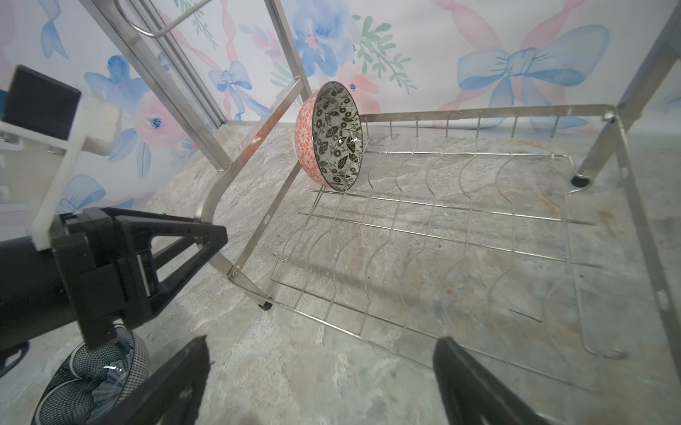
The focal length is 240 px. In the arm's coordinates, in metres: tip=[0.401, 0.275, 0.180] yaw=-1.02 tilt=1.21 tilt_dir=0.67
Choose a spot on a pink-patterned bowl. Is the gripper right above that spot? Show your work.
Pink-patterned bowl: pixel (328, 135)
Where the gripper would land: (374, 396)
Error right in the image ≈ -0.010 m
Error up in the image ≈ 0.264 m
Image right, in the arm's axes = (cos(yaw), sin(yaw)) = (cos(-1.02), sin(-1.02)) = (0.523, -0.852)
Image up, in the arm's axes = (-sin(yaw), cos(yaw)) = (0.852, 0.523)
Move = error right · image right + error up · image up = -0.010 · (0.523, -0.852) + 0.264 · (0.852, 0.523) = (0.220, 0.147) m
Goal = tip + move = (0.401, 0.275) + (0.220, 0.147) = (0.621, 0.422) m
Length of the move = √(0.220² + 0.147²) = 0.265 m
Lined up (within 0.02 m)? 0.265 ≥ 0.02, so no
